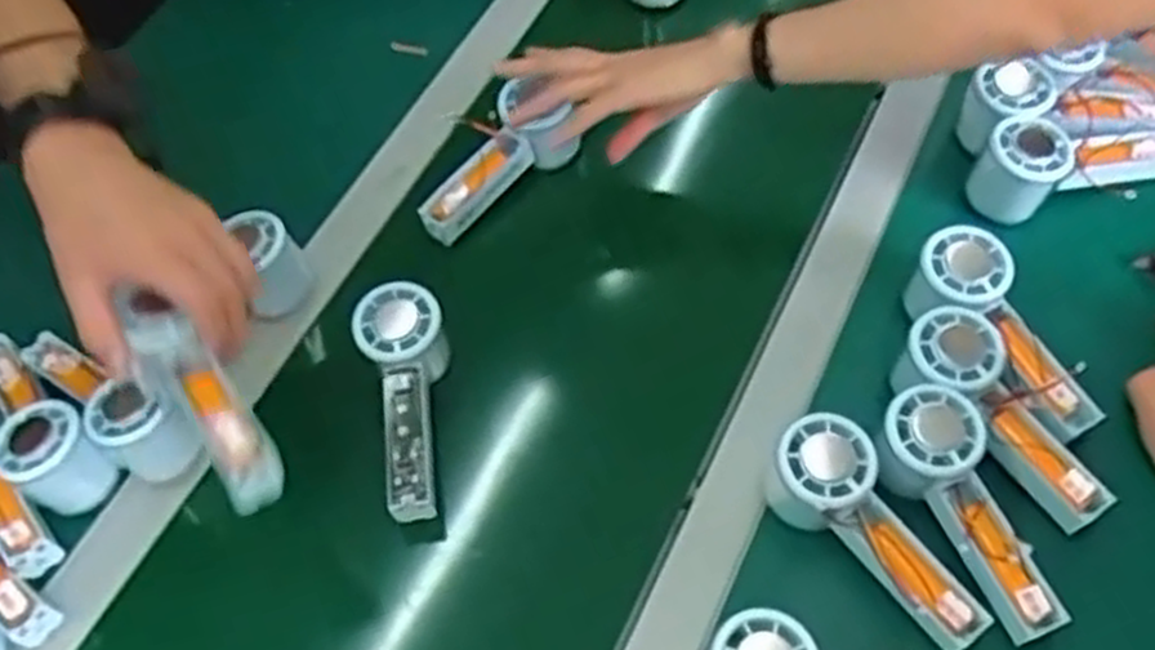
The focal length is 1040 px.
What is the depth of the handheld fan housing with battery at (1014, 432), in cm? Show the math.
Edges: (908, 330), (1117, 501)
Physical size ≈ 16.7 cm
Size in pixels = √((1117 − 908)² + (501 − 330)²) = 270 px
Depth = focal length × physical size / size in pixels = 1040 × 16.7 / 270 = 64.3 cm
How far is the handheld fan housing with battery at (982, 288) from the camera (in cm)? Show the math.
Edges: (917, 264), (1105, 416)
Physical size ≈ 15.7 cm
Size in pixels = √((1105 − 917)² + (416 − 264)²) = 242 px
Depth = focal length × physical size / size in pixels = 1040 × 15.7 / 242 = 67.5 cm
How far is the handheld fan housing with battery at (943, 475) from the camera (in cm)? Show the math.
Edges: (906, 389), (1019, 645)
Physical size ≈ 16.4 cm
Size in pixels = √((1019 − 906)² + (645 − 389)²) = 280 px
Depth = focal length × physical size / size in pixels = 1040 × 16.4 / 280 = 60.9 cm
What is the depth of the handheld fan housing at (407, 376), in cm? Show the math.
Edges: (390, 282), (436, 518)
Physical size ≈ 15.7 cm
Size in pixels = √((436 − 390)² + (518 − 282)²) = 240 px
Depth = focal length × physical size / size in pixels = 1040 × 15.7 / 240 = 68.0 cm
